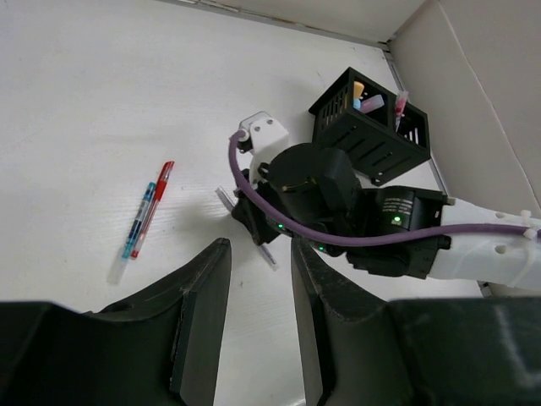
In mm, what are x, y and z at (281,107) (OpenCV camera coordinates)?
(17, -191, 630)

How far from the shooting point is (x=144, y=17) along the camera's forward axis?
1.818 ft

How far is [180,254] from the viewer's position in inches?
17.60

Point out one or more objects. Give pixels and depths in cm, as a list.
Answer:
- red pen (154, 206): 44.8 cm
- blue pen (138, 224): 42.6 cm

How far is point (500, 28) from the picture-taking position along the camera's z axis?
0.703 meters

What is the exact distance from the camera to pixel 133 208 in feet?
1.439

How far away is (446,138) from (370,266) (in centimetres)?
66.8

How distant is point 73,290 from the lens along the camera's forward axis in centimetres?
37.6

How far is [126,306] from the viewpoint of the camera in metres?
0.073

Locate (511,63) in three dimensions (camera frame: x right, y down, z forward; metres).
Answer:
(0.507, -0.305, 0.694)

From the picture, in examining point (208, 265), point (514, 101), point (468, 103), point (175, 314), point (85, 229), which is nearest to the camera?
point (175, 314)

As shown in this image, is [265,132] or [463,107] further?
[463,107]

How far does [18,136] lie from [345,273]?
1.666ft

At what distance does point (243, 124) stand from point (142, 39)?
31.5 centimetres

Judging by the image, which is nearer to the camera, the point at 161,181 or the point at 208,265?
the point at 208,265

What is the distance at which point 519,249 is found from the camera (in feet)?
0.863

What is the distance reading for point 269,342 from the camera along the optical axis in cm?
46.3

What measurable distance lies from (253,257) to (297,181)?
0.797ft
